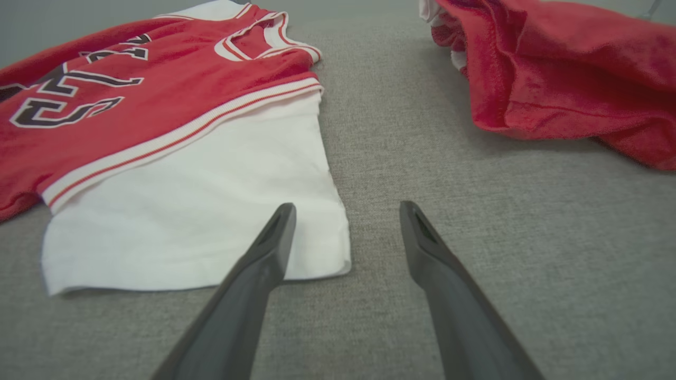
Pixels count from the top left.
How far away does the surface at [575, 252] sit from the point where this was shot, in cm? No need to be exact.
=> 11 cm
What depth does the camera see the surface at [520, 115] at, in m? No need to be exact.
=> 0.12 m
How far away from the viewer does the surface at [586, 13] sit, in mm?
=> 107 mm
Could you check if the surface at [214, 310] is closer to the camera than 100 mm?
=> Yes
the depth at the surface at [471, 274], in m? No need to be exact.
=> 0.10 m
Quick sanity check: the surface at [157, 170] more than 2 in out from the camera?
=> Yes
